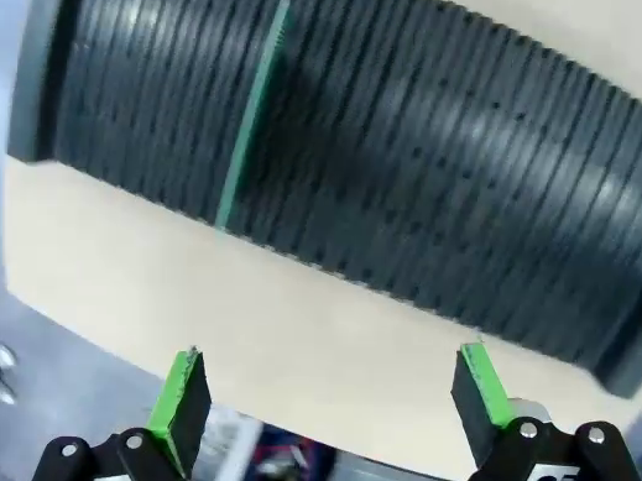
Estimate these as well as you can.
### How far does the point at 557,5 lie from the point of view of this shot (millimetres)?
The distance between the lens and the point at 557,5 is 221 millimetres.

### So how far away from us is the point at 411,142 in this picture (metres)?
The point at 411,142 lies at roughly 0.245 metres from the camera.

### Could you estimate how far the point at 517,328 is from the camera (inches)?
Seen from the camera, the point at 517,328 lies at a depth of 10.6 inches.

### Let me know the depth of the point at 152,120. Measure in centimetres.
The point at 152,120 sits 26.8 centimetres from the camera.

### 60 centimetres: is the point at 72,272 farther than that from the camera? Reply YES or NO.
NO

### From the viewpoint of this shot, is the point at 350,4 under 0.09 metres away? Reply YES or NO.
NO

